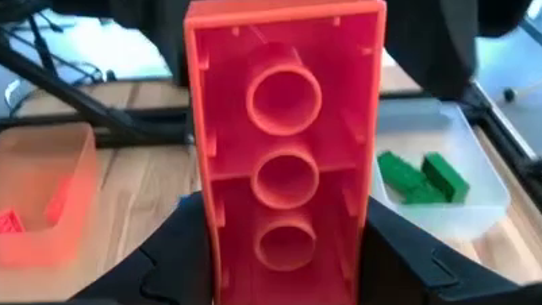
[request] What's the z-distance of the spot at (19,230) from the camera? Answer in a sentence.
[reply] The camera is separated from the spot at (19,230) by 498mm.
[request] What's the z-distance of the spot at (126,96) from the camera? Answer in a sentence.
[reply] The camera is separated from the spot at (126,96) by 732mm.
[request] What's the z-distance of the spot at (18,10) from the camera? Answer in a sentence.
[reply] The camera is separated from the spot at (18,10) by 1528mm.
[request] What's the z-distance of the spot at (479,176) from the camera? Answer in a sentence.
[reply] The camera is separated from the spot at (479,176) by 534mm.
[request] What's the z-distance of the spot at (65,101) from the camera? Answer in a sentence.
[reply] The camera is separated from the spot at (65,101) by 572mm.
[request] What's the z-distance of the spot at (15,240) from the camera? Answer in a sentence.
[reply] The camera is separated from the spot at (15,240) by 441mm.
